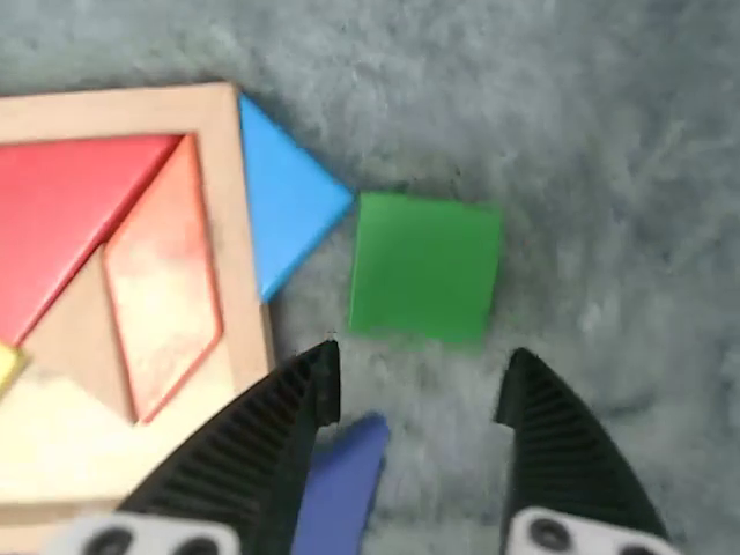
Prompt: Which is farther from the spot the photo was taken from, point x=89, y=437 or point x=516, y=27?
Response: Point x=89, y=437

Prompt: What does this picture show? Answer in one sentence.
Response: A gripper is held over a grey surface with colourful flat puzzle pieces, some of them inside a wooden tray.

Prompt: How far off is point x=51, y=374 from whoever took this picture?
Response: 142 millimeters

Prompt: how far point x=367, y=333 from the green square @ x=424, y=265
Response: 28 millimeters

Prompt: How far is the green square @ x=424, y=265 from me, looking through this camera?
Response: 129 millimeters

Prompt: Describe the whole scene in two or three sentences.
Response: A wooden tray on the left holds red, orange and yellow pieces, with part of its bare wooden base showing. A bright blue triangle, a green square and a partly hidden dark blue piece lie outside it on a mottled grey surface. Two black gripper fingers reach in from the bottom edge.

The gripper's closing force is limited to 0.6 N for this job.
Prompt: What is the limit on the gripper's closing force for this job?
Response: The closing force is limited to 0.6 N.

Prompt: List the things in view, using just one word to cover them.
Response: Shapes

